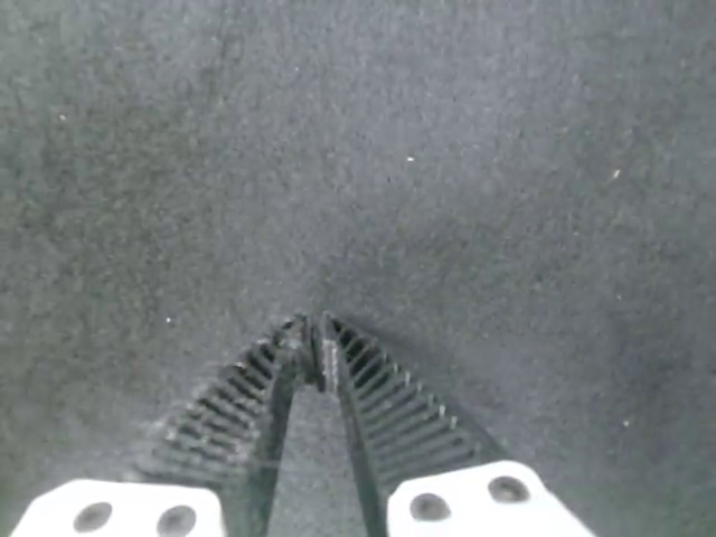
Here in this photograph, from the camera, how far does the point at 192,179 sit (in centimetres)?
12.0

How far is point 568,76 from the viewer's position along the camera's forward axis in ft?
0.380

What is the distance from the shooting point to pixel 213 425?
0.290ft

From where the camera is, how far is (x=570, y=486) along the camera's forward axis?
0.137 m

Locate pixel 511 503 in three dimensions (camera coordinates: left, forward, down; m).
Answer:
(-0.023, 0.074, 0.035)

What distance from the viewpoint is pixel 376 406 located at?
3.70 inches

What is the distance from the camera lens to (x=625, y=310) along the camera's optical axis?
127mm

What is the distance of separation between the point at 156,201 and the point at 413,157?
6.2 centimetres

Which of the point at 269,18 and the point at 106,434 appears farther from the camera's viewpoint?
the point at 106,434

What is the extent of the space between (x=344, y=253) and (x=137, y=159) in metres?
0.053

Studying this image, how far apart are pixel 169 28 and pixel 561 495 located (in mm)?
151

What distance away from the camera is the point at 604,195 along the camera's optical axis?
12.2cm

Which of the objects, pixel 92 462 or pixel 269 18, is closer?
pixel 269 18

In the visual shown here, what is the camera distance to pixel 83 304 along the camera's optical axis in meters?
0.126

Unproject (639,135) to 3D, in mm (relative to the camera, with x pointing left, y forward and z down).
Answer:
(-67, 119, -29)

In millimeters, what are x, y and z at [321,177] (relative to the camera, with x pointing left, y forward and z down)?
(7, 120, -20)

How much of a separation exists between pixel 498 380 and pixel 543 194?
48 millimetres

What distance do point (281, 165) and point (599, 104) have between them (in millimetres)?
74

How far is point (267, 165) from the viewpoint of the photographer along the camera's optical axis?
11.9 centimetres

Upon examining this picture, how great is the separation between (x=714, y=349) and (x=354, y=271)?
94 millimetres

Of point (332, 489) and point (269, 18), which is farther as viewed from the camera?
point (332, 489)
